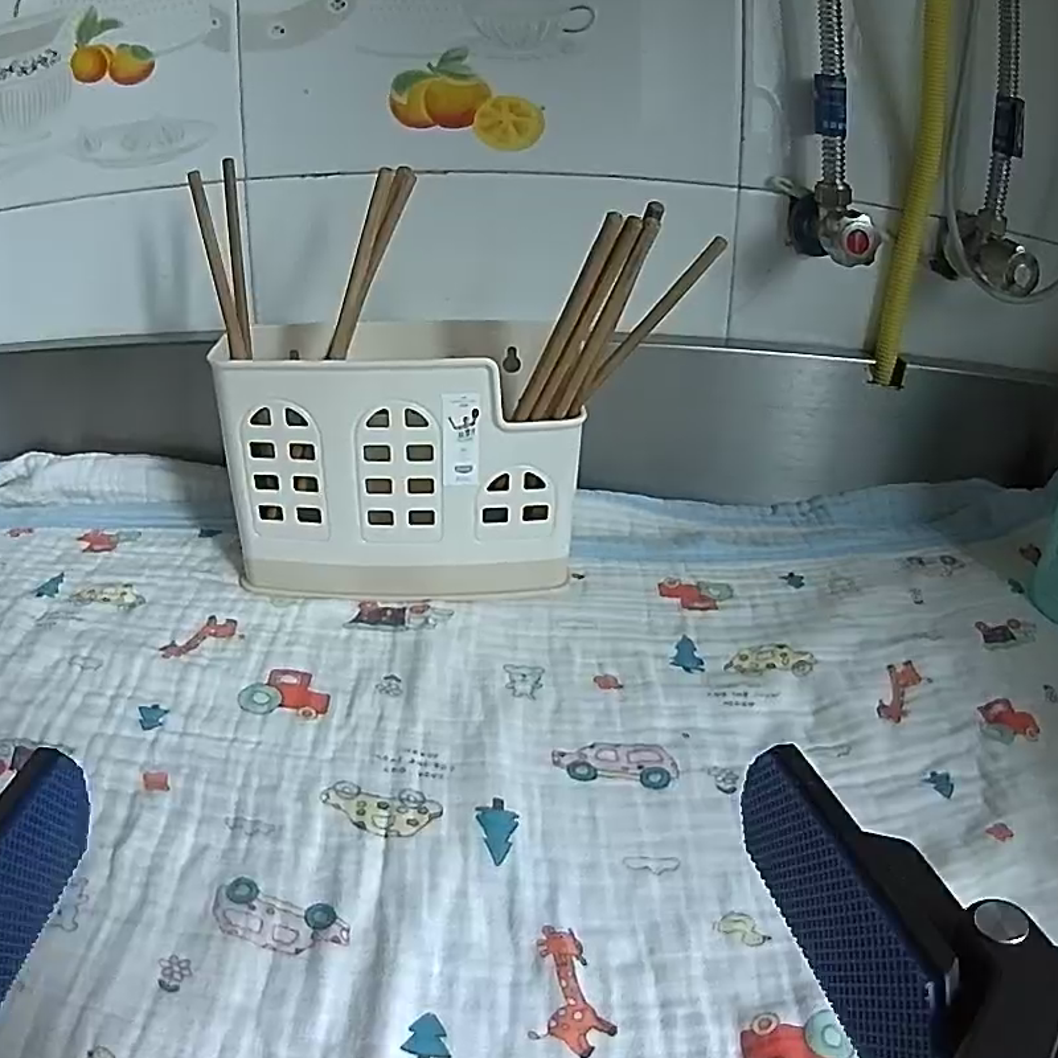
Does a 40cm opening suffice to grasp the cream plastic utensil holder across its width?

yes

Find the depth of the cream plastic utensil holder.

Roughly 42.5cm from the viewpoint.

